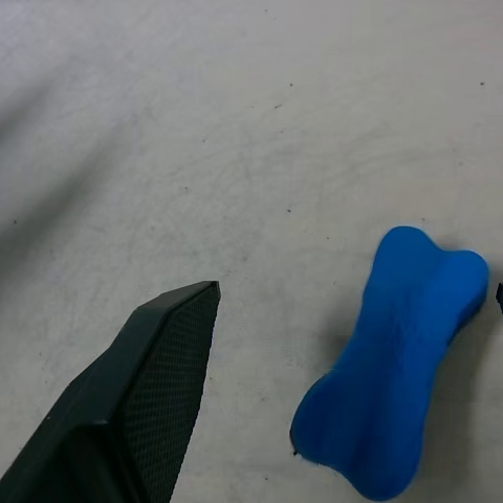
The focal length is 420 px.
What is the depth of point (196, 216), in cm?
16.9
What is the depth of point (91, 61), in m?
0.235
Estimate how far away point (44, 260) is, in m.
0.173
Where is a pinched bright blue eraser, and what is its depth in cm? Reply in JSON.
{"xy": [358, 419], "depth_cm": 9.8}
